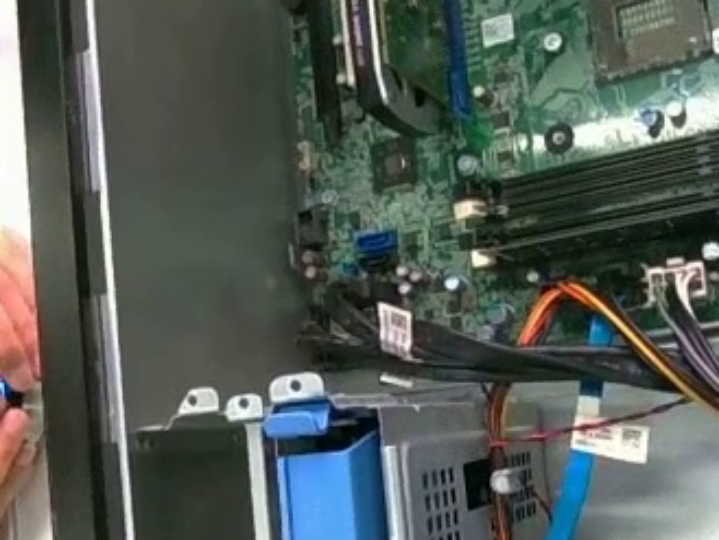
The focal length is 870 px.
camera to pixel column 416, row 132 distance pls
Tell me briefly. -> 34.8 cm.
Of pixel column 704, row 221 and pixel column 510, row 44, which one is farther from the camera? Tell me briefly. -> Pixel column 510, row 44 is more distant.
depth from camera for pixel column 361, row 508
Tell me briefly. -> About 22.6 cm from the camera.
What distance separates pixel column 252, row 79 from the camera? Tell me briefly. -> It's roughly 38.7 cm from the lens.
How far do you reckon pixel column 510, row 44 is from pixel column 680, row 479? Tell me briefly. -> approx 18.8 cm
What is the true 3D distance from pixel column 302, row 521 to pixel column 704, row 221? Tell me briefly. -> Around 18.0 cm, point to point.
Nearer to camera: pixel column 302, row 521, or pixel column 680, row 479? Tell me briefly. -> Pixel column 302, row 521, it seems.
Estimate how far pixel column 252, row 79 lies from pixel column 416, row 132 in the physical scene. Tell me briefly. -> Best guess: 8.4 cm.
